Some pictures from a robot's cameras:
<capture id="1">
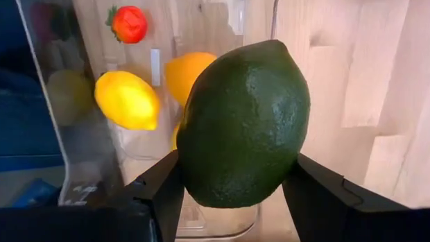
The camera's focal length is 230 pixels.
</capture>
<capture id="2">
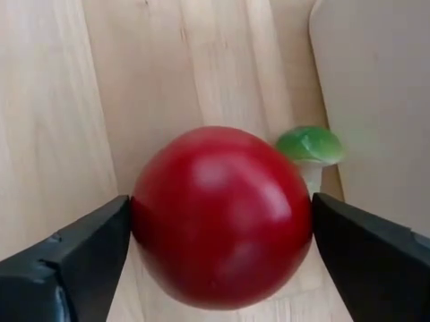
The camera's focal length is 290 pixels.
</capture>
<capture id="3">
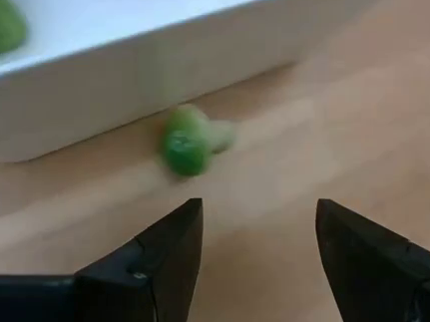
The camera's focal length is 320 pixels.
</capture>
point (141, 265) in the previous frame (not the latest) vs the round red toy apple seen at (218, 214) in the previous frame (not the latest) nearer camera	the round red toy apple seen at (218, 214) in the previous frame (not the latest)
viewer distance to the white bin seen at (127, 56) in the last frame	8 cm
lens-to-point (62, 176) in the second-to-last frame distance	13 cm
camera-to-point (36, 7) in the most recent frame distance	14 cm
